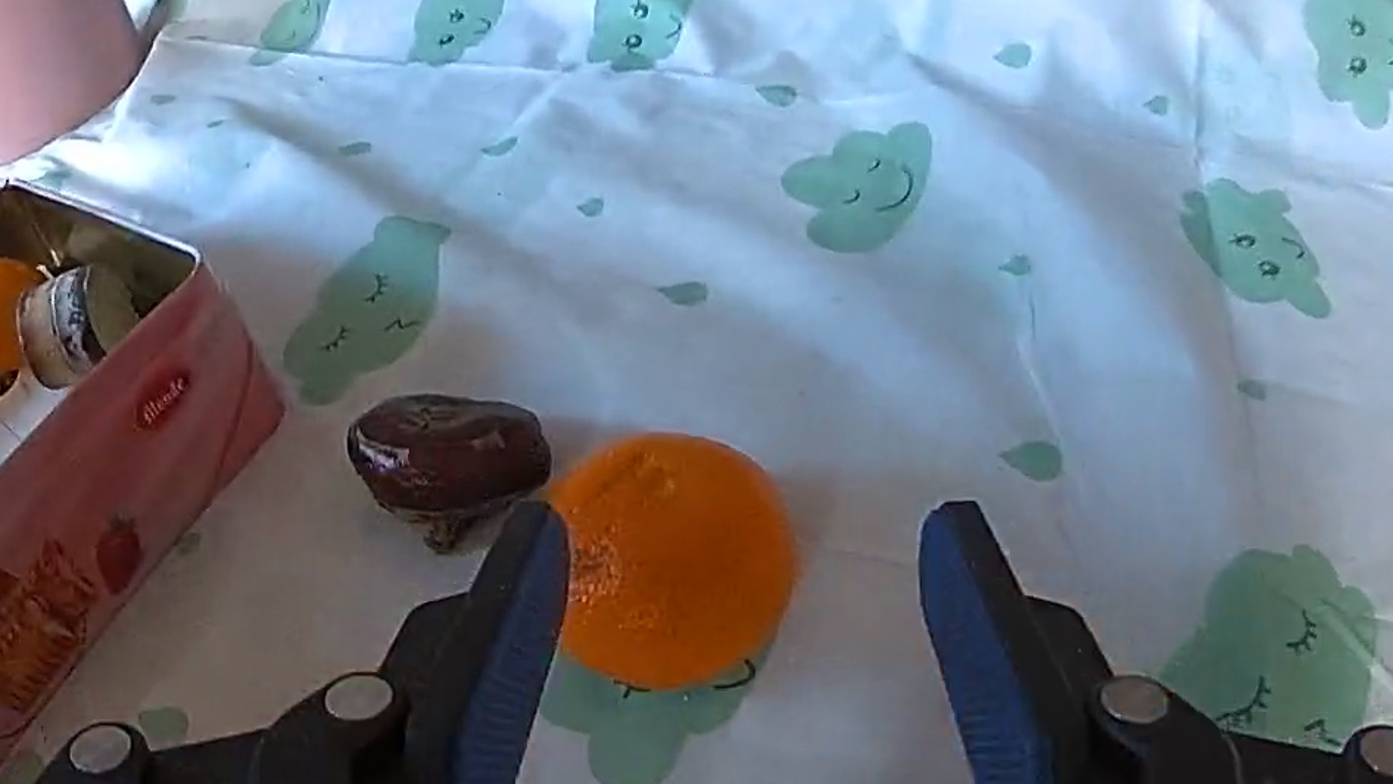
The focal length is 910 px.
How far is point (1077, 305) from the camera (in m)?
0.220
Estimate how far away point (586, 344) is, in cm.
22.4
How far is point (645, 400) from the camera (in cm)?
21.0
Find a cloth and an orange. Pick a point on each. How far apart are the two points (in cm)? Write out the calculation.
Cloth: at (1172, 236), depth: about 24.1 cm
Orange: at (682, 535), depth: about 14.3 cm
Offset in the image plane: about 14.6 cm
Depth offset = 24.1 - 14.3 = 9.8 cm
Total distance = sqrt(offset in the image plane^2 + depth offset^2) = sqrt(14.6^2 + 9.8^2) = 17.6 cm
